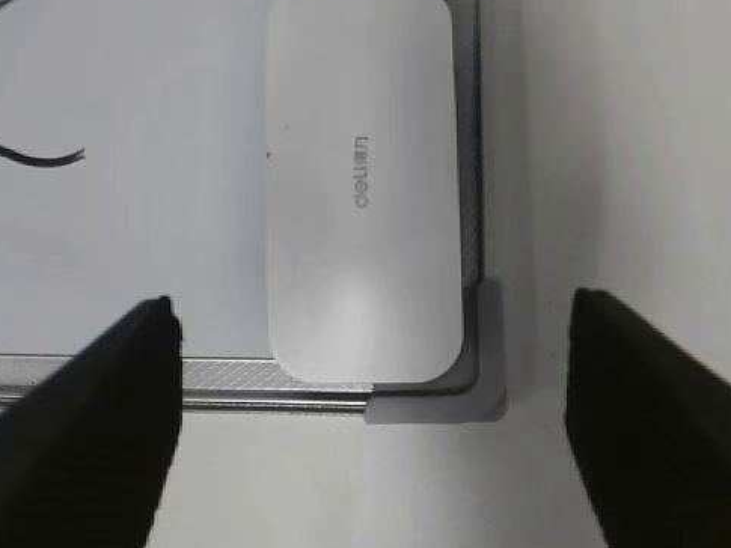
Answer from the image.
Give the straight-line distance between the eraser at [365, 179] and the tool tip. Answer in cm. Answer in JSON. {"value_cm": 11.6}
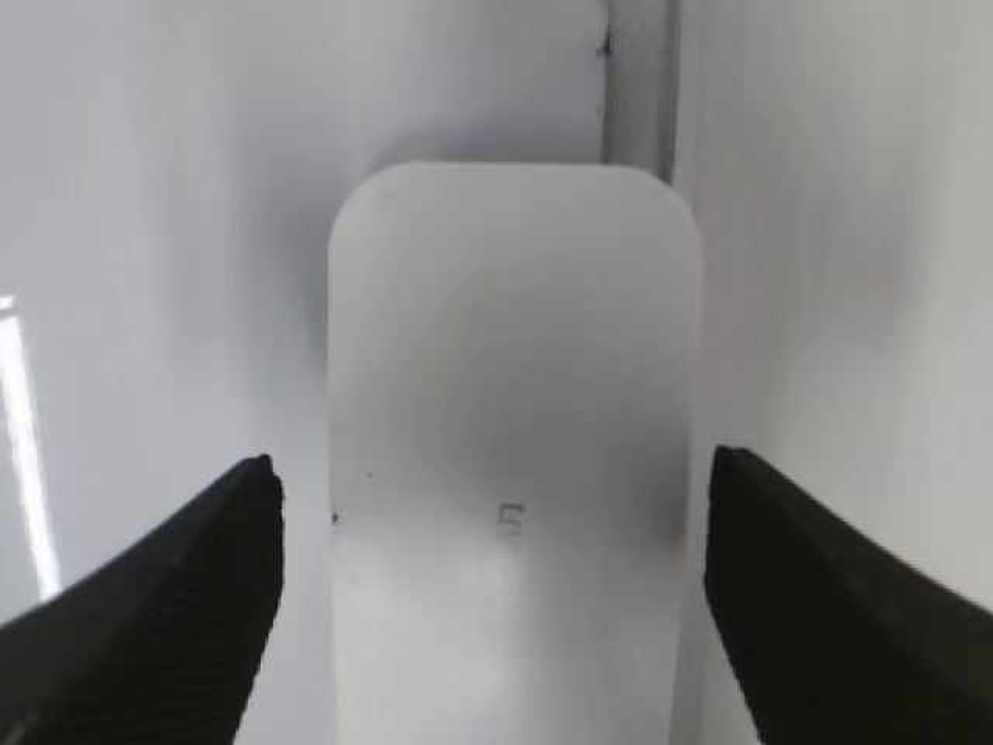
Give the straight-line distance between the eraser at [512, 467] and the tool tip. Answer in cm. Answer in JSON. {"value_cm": 1.0}
